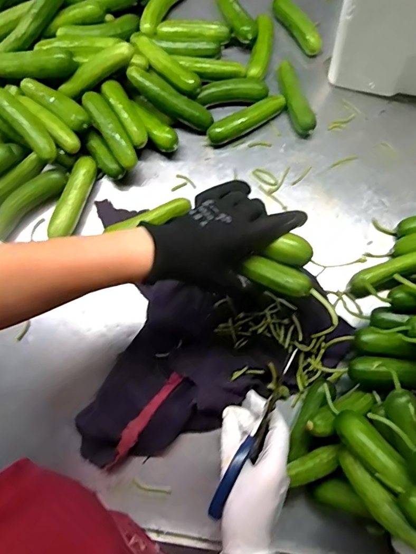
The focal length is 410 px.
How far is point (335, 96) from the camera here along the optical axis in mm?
643

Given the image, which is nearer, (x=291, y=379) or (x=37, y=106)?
(x=291, y=379)

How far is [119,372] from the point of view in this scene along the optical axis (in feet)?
1.689

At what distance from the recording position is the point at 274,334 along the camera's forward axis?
0.511 meters

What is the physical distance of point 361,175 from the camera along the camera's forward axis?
592 millimetres

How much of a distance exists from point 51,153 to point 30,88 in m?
0.114

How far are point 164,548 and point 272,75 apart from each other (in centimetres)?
65.3

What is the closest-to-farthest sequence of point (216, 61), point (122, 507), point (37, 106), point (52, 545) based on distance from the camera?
1. point (52, 545)
2. point (122, 507)
3. point (37, 106)
4. point (216, 61)

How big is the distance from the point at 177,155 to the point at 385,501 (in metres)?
0.494

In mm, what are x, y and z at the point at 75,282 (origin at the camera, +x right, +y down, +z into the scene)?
(-116, 4, 361)

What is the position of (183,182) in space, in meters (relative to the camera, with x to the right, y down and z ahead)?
(-0.034, -0.136, 0.594)

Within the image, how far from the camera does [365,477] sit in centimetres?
40.8

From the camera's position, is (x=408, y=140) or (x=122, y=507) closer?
(x=122, y=507)

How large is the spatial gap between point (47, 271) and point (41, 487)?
0.535ft

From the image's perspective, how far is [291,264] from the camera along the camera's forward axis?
16.16 inches

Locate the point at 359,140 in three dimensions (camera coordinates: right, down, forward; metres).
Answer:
(0.221, -0.200, 0.606)

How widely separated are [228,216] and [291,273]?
81 millimetres

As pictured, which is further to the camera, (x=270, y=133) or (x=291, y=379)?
(x=270, y=133)

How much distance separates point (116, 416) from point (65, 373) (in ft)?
0.312

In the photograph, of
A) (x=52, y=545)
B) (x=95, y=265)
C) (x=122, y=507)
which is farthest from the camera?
(x=122, y=507)

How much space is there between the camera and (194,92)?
588mm

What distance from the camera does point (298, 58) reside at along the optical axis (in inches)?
25.90

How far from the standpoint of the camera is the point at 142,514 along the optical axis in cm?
47.8
